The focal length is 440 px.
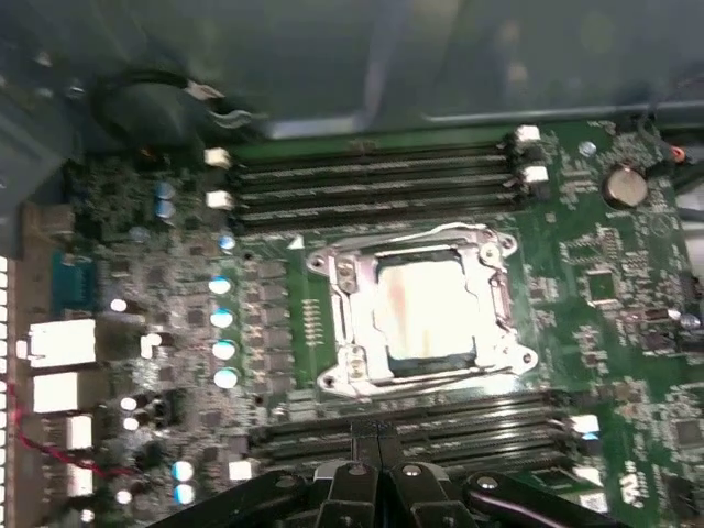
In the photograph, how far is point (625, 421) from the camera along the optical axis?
0.206 metres

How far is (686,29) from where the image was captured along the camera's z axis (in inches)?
6.61

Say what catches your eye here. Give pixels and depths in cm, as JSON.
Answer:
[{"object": "thin lever rod", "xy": [454, 227], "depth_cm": 21.3}, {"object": "silver cpu cover", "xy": [350, 323], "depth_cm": 20.0}, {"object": "green motherboard", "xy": [616, 309], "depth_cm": 21.5}]

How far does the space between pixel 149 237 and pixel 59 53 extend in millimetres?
84

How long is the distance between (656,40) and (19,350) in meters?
0.275

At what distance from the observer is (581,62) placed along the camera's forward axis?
0.594ft

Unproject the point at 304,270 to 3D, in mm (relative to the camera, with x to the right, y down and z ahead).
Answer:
(-22, 1, 207)

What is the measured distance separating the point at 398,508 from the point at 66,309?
6.55 inches

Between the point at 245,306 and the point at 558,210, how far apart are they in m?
0.162

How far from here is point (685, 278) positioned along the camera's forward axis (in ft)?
0.719

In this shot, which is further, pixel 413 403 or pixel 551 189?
pixel 551 189

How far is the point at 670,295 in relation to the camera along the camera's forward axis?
218 millimetres

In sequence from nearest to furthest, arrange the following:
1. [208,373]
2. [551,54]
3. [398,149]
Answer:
1. [551,54]
2. [208,373]
3. [398,149]

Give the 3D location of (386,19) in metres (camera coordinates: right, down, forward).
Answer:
(0.012, -0.084, 0.146)

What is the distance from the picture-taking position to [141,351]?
195 mm

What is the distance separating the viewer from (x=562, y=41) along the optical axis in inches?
6.55

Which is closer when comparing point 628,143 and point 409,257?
point 409,257

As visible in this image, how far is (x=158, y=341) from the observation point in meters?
0.186
